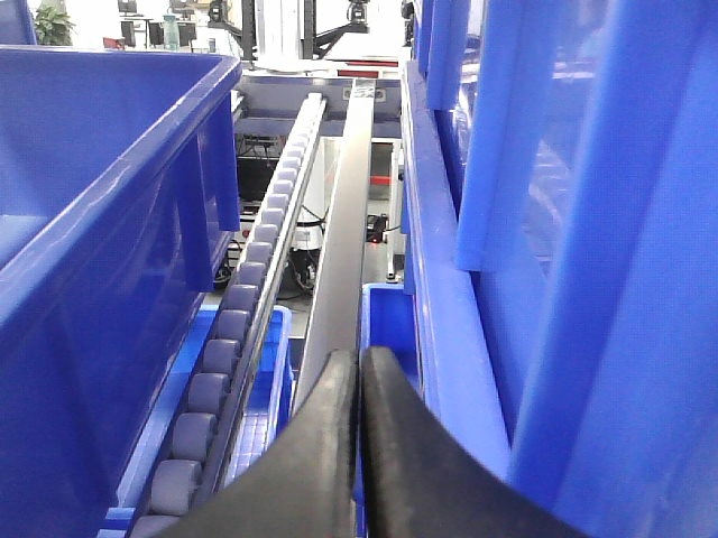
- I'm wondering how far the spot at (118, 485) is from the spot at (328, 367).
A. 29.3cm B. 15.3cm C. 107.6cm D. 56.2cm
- A
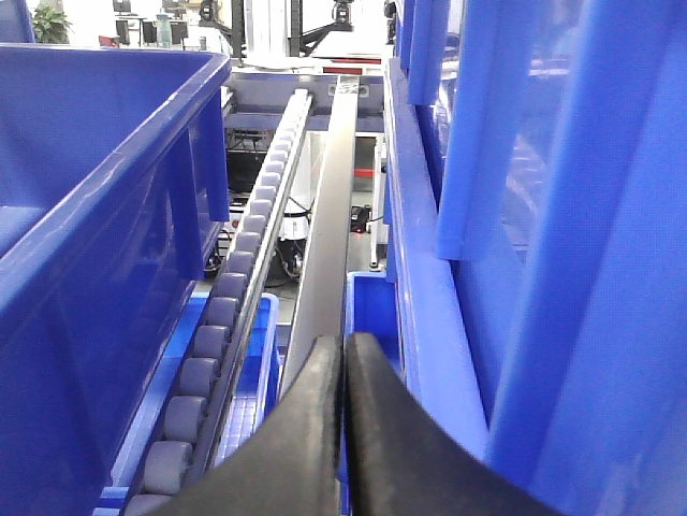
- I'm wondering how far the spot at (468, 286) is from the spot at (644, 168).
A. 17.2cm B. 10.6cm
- B
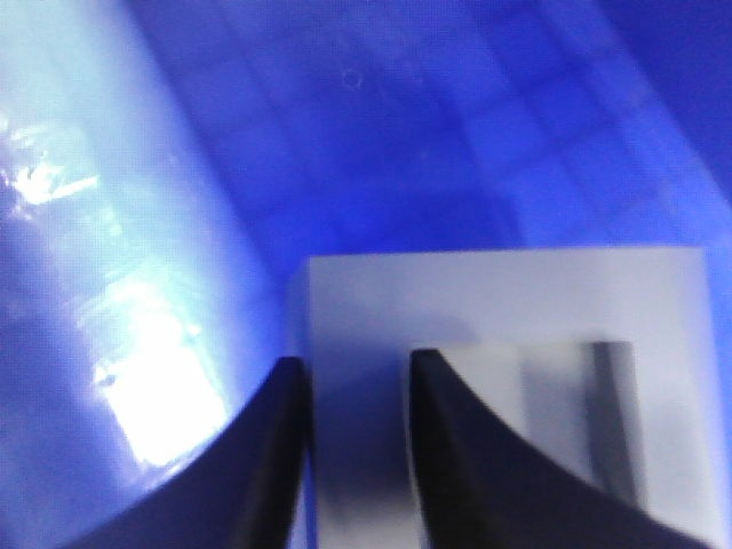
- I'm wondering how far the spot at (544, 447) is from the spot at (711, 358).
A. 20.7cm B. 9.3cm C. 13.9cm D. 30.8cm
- C
